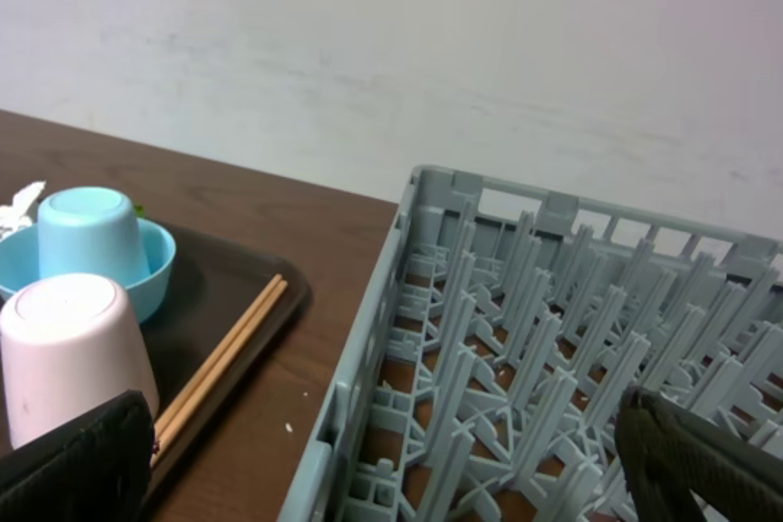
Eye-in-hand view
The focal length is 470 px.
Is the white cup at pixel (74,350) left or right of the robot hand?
left

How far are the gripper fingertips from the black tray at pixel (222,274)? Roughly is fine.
347 mm

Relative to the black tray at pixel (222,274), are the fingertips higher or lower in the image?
lower

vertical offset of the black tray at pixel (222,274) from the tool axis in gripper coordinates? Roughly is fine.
114 mm down

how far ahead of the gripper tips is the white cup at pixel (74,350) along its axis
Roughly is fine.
105 mm

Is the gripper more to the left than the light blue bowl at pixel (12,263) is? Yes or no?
no

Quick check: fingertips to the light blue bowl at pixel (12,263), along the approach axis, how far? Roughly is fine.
212 mm

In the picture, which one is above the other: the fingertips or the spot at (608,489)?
the fingertips

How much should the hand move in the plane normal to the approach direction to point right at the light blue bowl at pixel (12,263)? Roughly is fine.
247 mm to the left, 63 mm down

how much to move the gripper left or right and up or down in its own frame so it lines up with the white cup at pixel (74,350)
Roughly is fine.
138 mm to the left, 56 mm down

